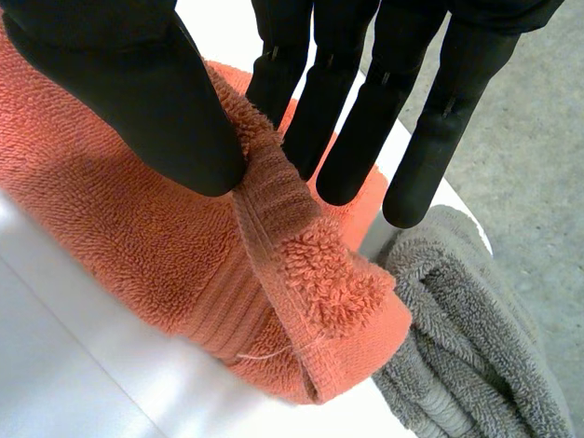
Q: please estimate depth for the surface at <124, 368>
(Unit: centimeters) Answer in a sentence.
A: The distance from the camera to the surface at <124, 368> is 14.6cm.
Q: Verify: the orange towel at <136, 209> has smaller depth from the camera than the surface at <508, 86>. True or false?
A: true
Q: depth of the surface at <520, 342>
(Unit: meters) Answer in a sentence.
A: Looking through the camera, the surface at <520, 342> is about 0.216m away.
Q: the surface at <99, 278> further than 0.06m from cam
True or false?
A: true
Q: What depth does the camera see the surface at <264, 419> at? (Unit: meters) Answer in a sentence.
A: The distance between the lens and the surface at <264, 419> is 0.176m.
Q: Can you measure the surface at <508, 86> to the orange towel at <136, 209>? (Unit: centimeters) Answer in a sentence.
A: From the surface at <508, 86> to the orange towel at <136, 209> it is 54.1cm.
